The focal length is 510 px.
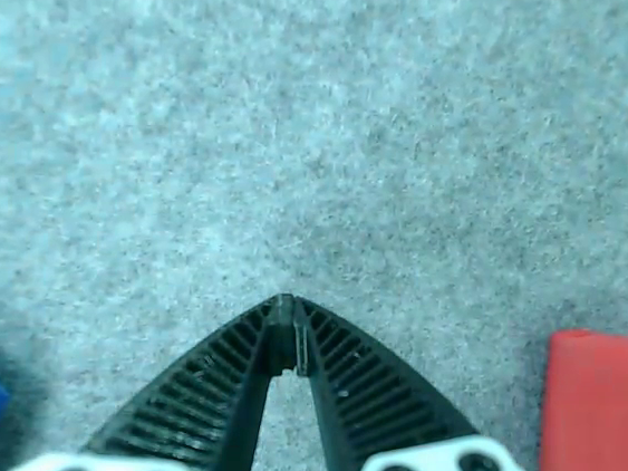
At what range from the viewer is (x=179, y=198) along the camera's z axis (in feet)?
0.437

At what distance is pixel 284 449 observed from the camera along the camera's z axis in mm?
147

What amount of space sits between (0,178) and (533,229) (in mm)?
141

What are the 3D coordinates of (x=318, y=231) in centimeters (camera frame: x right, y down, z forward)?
(0.1, -0.1, 13.5)

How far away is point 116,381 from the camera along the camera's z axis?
14.2 cm

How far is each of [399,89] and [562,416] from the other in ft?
0.325

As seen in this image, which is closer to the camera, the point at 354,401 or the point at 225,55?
the point at 354,401

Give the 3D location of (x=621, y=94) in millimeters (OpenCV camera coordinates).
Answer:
(80, -37, 131)

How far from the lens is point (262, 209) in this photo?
0.134m

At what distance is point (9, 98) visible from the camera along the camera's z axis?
129 mm

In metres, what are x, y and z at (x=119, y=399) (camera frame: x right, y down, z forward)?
(-0.054, 0.046, 0.144)

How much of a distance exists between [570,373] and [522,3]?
0.097 m

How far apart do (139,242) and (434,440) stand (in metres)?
0.090

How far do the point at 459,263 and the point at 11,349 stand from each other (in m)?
0.124

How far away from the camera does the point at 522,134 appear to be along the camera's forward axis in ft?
0.434

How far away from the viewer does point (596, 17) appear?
5.01 inches

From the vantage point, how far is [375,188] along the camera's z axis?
13.4 cm

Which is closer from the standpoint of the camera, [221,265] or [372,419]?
[372,419]

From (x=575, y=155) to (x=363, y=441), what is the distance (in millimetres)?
96

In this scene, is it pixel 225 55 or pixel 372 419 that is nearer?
pixel 372 419

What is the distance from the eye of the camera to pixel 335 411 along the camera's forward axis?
0.293 feet
